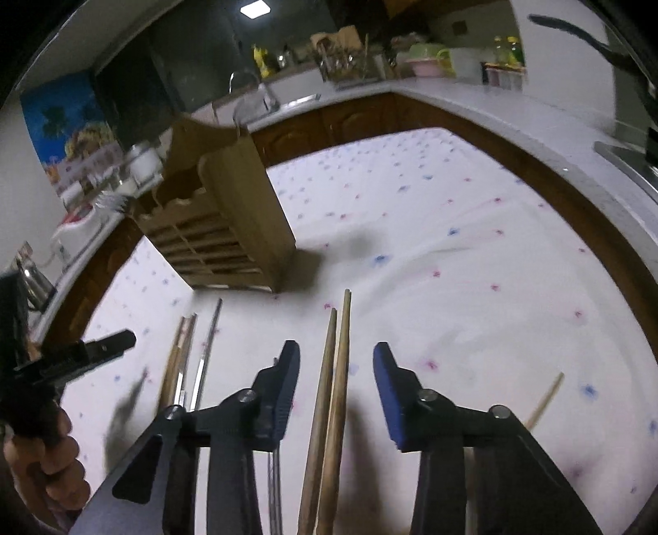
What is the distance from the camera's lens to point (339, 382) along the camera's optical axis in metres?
0.15

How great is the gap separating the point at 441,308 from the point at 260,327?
0.482ft

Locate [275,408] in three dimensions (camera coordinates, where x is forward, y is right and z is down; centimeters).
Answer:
(7.5, -2.0, 4.1)

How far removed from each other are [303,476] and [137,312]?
337 millimetres

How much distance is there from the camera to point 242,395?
77mm

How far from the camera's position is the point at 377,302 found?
0.19 m

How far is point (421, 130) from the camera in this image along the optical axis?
1.428ft

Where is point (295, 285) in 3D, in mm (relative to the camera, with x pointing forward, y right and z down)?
(232, -36, 3)

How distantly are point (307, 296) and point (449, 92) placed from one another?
2.349 ft

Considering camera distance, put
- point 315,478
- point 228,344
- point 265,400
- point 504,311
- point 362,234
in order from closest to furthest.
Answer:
1. point 265,400
2. point 315,478
3. point 504,311
4. point 228,344
5. point 362,234

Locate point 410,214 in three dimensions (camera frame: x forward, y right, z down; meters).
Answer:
(0.250, 0.079, -0.071)

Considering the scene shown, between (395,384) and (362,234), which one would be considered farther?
(362,234)

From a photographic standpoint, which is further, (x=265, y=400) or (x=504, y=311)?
(x=504, y=311)

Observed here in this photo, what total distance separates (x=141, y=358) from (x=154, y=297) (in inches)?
4.29

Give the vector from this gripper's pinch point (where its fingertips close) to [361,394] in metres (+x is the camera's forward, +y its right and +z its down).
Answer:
(0.019, 0.016, 0.033)

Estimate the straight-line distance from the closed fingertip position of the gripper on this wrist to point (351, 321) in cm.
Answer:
5.9

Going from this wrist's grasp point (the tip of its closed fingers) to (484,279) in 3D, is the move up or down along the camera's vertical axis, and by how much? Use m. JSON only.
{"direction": "up", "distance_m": 0.039}

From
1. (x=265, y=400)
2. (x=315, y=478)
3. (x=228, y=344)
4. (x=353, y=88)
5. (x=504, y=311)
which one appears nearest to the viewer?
(x=265, y=400)

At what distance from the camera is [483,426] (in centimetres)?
6.2

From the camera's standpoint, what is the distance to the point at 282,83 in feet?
4.03

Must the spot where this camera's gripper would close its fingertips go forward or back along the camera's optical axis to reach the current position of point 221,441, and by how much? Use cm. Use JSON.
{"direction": "back", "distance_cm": 7.2}

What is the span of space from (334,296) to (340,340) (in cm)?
4.4

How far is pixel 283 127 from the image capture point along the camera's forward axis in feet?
3.37

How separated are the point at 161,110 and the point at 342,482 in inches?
95.59

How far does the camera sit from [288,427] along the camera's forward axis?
0.473 ft

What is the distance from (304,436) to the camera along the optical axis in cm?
13.8

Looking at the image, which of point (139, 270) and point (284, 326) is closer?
point (284, 326)
